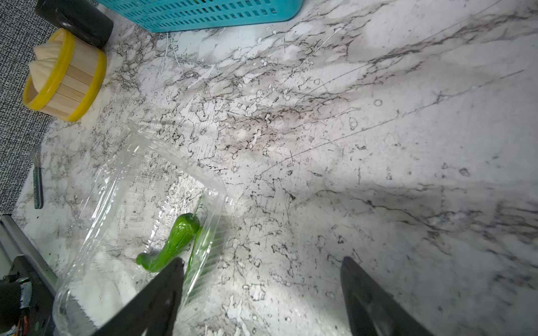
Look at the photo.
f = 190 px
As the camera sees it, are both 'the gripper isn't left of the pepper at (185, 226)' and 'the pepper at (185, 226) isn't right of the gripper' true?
yes
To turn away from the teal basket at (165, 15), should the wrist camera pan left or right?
right
